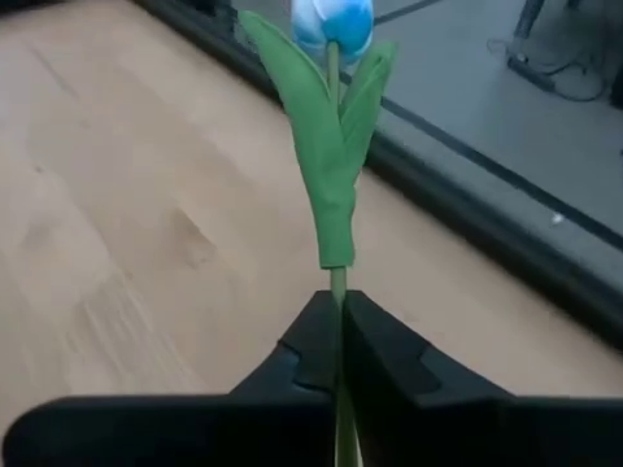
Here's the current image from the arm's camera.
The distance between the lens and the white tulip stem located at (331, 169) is 12.5cm.
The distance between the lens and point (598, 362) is 19.5cm.
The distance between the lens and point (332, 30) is 13.5cm.
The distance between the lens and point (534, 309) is 21.3cm.
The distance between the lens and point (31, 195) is 25.1cm.
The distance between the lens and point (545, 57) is 215.0cm.
